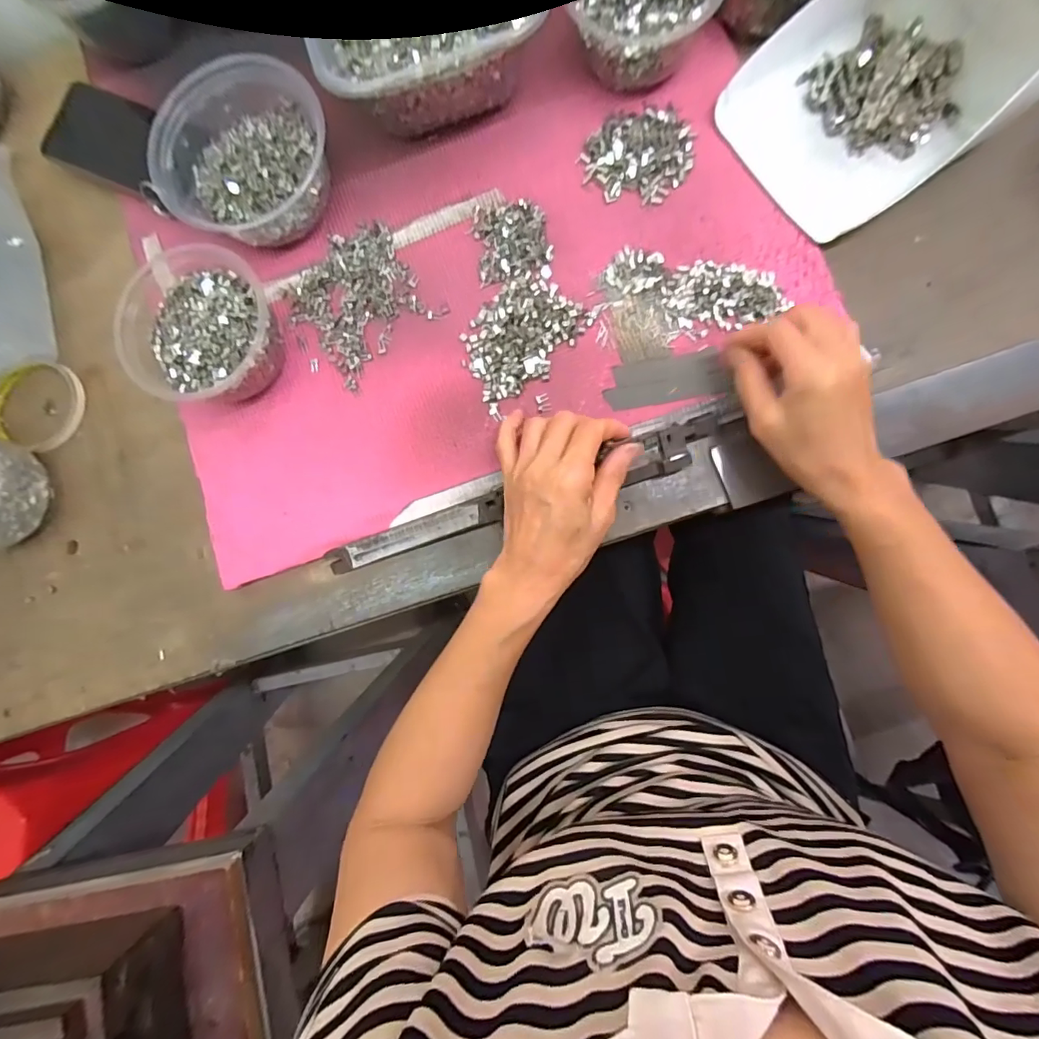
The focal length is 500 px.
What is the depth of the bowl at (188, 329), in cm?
39.3
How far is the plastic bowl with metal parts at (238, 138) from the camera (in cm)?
39.5
